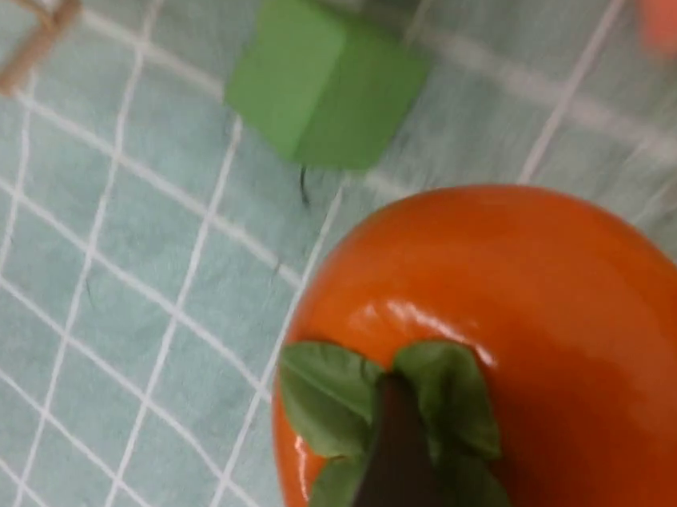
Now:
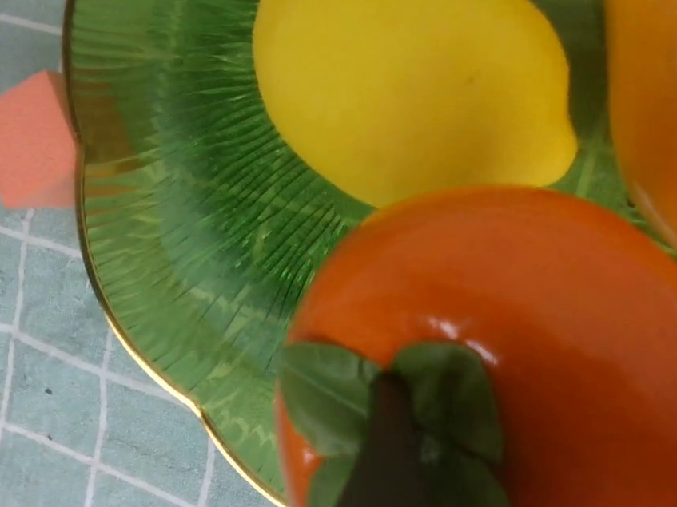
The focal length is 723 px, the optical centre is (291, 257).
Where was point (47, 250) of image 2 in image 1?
[595, 130]
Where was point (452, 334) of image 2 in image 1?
moved
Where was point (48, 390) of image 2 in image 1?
hidden
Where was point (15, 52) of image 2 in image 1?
out of view
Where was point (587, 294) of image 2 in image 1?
moved
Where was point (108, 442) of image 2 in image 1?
hidden
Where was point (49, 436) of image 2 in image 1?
hidden
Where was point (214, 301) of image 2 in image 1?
out of view
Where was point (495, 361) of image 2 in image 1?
moved
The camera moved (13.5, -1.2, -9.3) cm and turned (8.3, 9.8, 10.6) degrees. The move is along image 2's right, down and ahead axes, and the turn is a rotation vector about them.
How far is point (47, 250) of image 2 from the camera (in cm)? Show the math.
Same point in image 1: (595, 130)
Lens distortion: small
With the camera's turn undone = (595, 130) rotated by (-8.3, -9.8, -10.6) degrees = (438, 201)
Shift in x = 438 - 47 = 391 px
Pixels from centre = 438 - 291 = 147 px
Depth = (focal length * move right - pixels from centre * move ahead) / shift = (723 * 13.5 - 147 * (-9.3)) / 391 = (9760.5 - (-1367.1)) / 391 = 11127.6 / 391 = 28.5 cm
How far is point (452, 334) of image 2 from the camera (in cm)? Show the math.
Same point in image 1: it moved, so can't triangulate
Depth by eye ~ 9.7 cm
